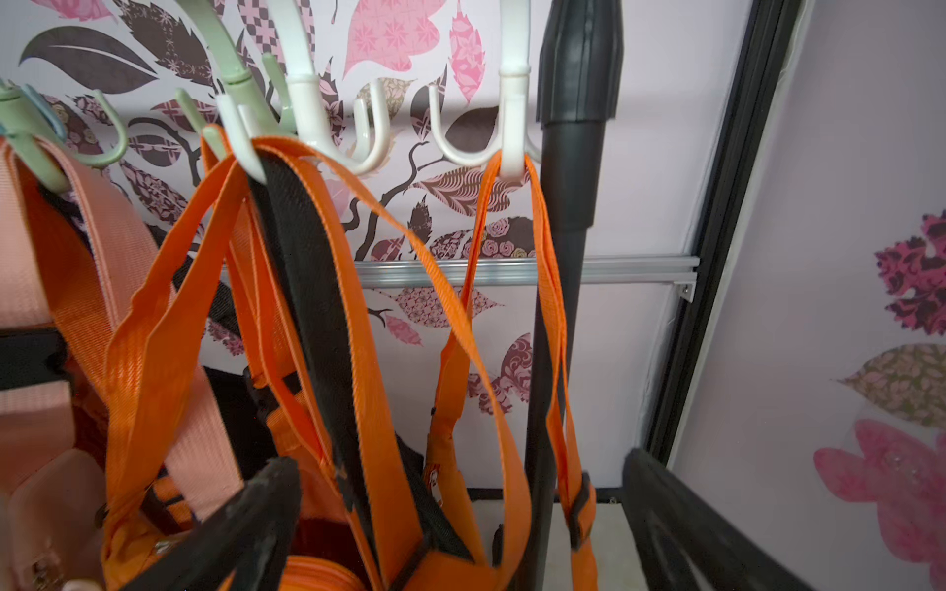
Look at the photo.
forward gripper travel left to the white hook at pixel (x=510, y=140):
8 cm
the white hook at pixel (x=510, y=140) side relative to gripper (left/right):
Right
